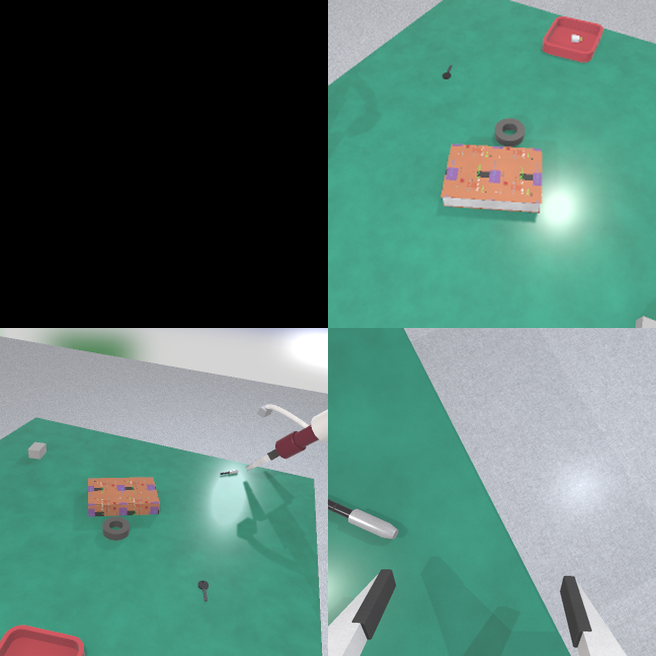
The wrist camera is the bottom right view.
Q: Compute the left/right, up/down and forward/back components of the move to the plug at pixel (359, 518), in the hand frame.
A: Left by 80 millimetres, then up by 20 millimetres, then forward by 33 millimetres.
